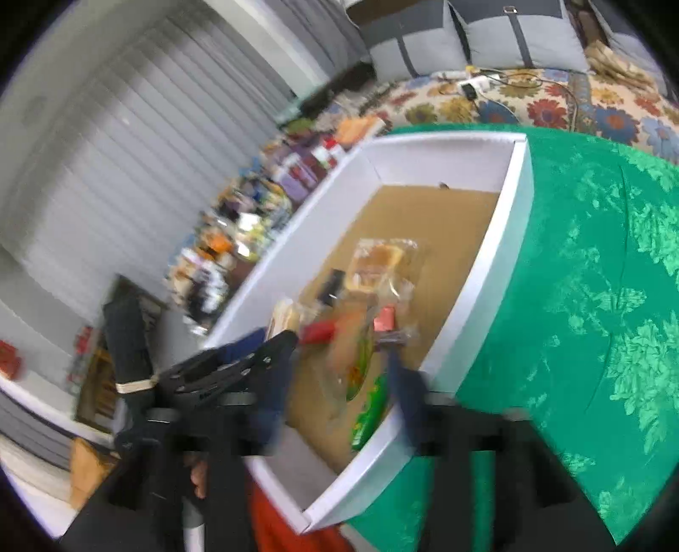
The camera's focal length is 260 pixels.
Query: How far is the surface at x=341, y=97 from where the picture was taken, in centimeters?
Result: 122.2 centimeters
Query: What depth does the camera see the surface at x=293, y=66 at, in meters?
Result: 1.260 meters
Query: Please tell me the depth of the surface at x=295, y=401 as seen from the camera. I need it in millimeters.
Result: 334 millimeters
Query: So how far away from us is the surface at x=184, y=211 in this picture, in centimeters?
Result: 228.3 centimeters
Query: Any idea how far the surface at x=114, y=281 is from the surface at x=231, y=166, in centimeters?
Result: 174.5 centimeters
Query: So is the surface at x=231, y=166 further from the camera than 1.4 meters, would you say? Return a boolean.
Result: True
